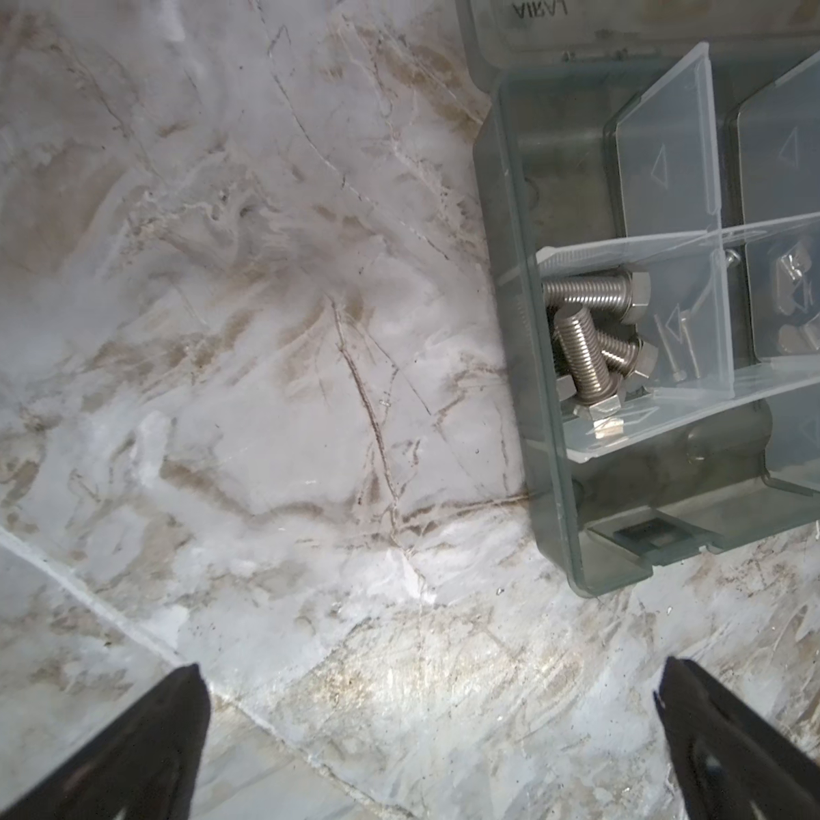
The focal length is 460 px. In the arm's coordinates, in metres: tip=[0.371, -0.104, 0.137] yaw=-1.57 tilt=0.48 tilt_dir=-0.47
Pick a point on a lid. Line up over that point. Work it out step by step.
Lid: pixel (515, 32)
Spot straight below the gripper: (369, 532)
Error right in the picture ≈ 0.070 m
Error up in the picture ≈ 0.221 m
Picture right, in the arm's axes = (cos(yaw), sin(yaw)) = (cos(-1.57), sin(-1.57)) = (0.001, -1.000)
Picture up, in the arm's axes = (-sin(yaw), cos(yaw)) = (1.000, 0.001)
Move = error right × picture right + error up × picture up = 0.070 × (0.001, -1.000) + 0.221 × (1.000, 0.001) = (0.221, -0.070) m
Goal = tip + move = (0.371, -0.104) + (0.221, -0.070) = (0.592, -0.174) m
Distance to move = √(0.221² + (-0.070)²) = 0.232 m
Lined up before moving (within 0.02 m)? 0.232 ≥ 0.02, so no
